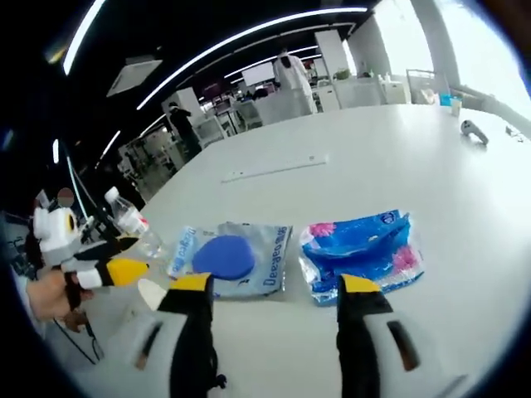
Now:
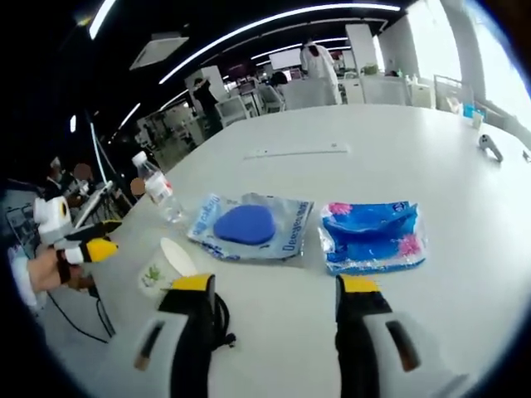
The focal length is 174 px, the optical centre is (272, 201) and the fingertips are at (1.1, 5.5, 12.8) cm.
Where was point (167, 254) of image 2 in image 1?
[145, 297]
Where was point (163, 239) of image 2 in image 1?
[141, 280]
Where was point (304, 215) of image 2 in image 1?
[283, 242]
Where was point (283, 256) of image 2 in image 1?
[265, 292]
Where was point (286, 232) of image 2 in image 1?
[266, 264]
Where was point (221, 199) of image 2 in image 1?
[197, 231]
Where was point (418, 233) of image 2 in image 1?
[413, 244]
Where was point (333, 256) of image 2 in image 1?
[320, 285]
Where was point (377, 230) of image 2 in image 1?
[366, 251]
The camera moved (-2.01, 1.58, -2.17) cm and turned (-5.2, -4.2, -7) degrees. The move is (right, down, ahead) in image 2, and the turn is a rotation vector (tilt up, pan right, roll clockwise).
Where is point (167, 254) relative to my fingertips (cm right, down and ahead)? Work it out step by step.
In image 1: (145, 297)
Lens distortion: too large to triangulate
Depth by eye ≈ 19.0 cm
Right of the camera ≈ -13.9 cm
Down from the camera ≈ 7.0 cm
From the fingertips = (right, down, depth) - fingertips = (-13.9, 7.0, 19.0) - (1.1, 5.5, 12.8) = (-15.0, 1.5, 6.2) cm
Between the fingers? no
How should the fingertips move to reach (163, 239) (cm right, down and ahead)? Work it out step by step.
In image 1: (141, 280)
Lens distortion: too large to triangulate
Depth by eye ≈ 21.1 cm
Right of the camera ≈ -15.7 cm
Down from the camera ≈ 5.5 cm
From the fingertips = (right, down, depth) - fingertips = (-15.7, 5.5, 21.1) - (1.1, 5.5, 12.8) = (-16.8, 0.0, 8.3) cm
Between the fingers? no
